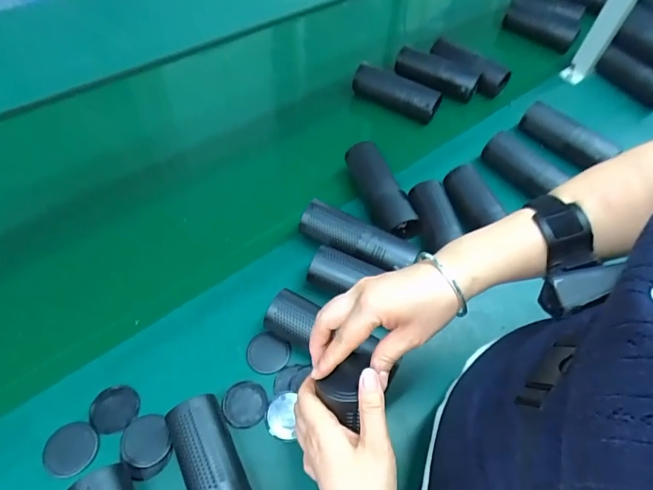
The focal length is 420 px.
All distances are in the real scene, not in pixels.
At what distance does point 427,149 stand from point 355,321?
585 millimetres

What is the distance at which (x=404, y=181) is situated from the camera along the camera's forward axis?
0.728m

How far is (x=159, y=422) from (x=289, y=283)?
0.222 meters

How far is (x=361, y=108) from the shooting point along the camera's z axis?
0.815 meters

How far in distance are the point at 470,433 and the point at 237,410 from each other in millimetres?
262

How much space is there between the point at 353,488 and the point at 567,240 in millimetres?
244

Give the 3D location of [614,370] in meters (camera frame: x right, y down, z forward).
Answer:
(0.112, 0.049, 0.165)

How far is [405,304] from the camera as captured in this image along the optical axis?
31.7cm

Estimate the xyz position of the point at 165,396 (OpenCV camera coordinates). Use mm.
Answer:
(-185, 175, 488)

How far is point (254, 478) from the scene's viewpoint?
0.440 meters

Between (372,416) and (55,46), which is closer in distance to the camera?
(372,416)

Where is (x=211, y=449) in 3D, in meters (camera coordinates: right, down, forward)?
(-0.110, 0.196, 0.407)

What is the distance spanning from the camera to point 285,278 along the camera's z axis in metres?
0.572

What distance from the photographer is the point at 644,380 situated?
15.2cm

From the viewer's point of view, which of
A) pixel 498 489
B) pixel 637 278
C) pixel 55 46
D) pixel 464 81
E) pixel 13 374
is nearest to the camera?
pixel 637 278

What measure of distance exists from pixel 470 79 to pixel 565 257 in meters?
0.600

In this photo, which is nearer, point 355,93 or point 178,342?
point 178,342

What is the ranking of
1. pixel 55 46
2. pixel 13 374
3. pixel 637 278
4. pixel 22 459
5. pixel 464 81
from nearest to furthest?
1. pixel 637 278
2. pixel 22 459
3. pixel 13 374
4. pixel 464 81
5. pixel 55 46

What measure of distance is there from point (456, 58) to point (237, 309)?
2.201 feet

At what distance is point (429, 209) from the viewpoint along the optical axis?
603 mm

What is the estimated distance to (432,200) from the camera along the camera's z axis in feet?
2.004

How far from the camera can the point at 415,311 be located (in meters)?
0.320

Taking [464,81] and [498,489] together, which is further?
[464,81]
